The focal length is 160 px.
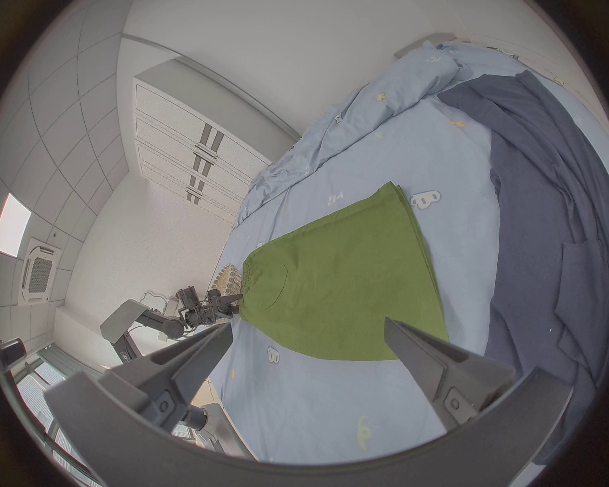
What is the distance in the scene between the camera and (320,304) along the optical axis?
263 mm

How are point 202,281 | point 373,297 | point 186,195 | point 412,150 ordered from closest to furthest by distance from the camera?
point 373,297, point 412,150, point 186,195, point 202,281

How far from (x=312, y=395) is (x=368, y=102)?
0.757 m

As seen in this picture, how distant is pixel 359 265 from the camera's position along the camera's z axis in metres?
0.259

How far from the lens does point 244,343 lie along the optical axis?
0.430 m

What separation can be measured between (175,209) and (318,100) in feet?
9.347

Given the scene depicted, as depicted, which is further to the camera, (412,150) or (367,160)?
(367,160)

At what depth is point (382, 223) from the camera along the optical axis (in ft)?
0.848

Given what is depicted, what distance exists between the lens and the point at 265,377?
30.5 cm

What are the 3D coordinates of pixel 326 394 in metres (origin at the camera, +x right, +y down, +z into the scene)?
(0.035, 0.232, 0.197)

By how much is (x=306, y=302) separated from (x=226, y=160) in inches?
61.39

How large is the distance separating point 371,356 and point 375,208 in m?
0.231

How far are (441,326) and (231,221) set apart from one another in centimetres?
265.6

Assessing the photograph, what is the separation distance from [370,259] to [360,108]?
20.27 inches

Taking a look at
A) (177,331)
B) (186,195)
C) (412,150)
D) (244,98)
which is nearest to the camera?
(412,150)

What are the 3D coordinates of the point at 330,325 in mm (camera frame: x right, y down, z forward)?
(39, 118, 224)

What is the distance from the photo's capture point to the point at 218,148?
1228 millimetres

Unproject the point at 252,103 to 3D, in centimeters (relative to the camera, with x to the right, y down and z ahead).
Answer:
(-48.7, -134.4, 123.5)

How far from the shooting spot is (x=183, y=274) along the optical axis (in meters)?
2.805

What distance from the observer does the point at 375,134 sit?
1.334 ft

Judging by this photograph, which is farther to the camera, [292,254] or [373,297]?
[292,254]

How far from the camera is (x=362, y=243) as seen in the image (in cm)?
27.2

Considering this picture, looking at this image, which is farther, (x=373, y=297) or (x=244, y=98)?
(x=244, y=98)
